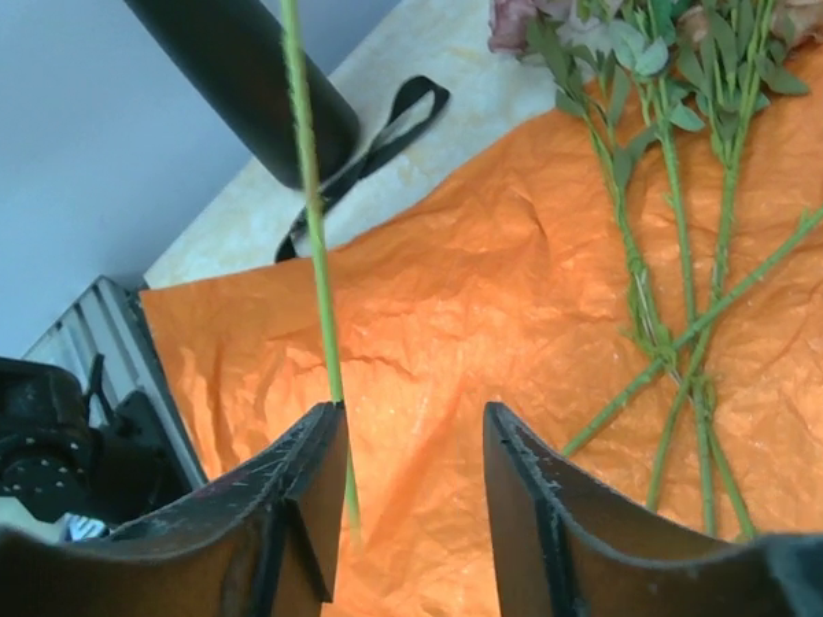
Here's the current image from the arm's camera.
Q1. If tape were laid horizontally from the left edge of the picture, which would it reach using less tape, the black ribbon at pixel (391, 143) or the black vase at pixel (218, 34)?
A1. the black vase

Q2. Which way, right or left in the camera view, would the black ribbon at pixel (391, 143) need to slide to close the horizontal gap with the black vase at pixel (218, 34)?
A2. left

